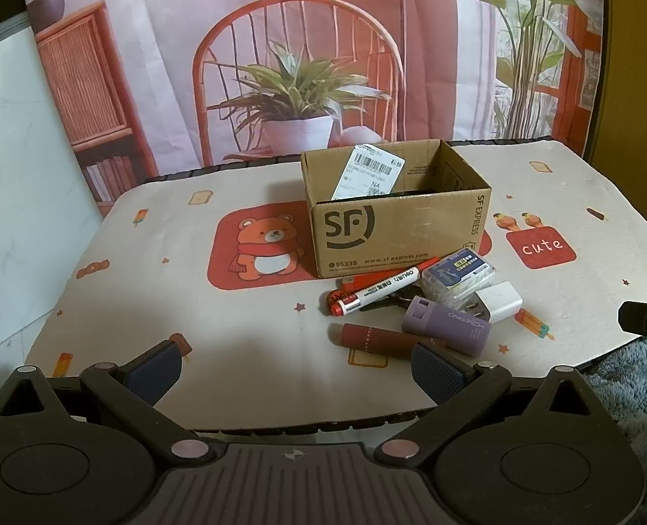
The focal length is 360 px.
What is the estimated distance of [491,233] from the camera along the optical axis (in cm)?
45.5

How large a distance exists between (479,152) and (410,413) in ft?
1.784

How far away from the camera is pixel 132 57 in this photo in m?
0.520

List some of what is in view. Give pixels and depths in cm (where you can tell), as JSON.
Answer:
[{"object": "open cardboard SF box", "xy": [396, 218], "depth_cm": 36.2}, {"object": "grey fluffy rug", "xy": [636, 395]}, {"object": "printed backdrop", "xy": [301, 31], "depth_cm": 53.3}, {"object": "white charger", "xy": [499, 301], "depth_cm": 32.7}, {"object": "red-capped white marker", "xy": [377, 292], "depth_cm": 37.2}, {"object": "purple cylinder", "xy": [447, 325], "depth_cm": 32.0}]

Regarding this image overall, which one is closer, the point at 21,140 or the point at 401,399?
the point at 401,399

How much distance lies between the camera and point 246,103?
624 mm

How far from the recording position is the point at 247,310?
0.394 m

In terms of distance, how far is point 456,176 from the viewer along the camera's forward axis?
43.4 cm

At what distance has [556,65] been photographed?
563 millimetres

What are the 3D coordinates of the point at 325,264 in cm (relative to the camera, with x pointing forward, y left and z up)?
(40.0, -0.2, -0.2)

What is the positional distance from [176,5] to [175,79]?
0.149m

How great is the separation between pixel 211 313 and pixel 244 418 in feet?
0.455

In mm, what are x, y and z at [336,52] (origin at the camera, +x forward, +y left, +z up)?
(565, -29, 377)

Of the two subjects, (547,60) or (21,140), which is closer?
(547,60)

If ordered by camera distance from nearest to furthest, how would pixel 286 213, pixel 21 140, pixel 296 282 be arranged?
pixel 296 282
pixel 286 213
pixel 21 140

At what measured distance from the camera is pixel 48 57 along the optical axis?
47.0 cm

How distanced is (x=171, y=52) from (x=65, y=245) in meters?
0.881

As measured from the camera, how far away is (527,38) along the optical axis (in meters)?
0.526
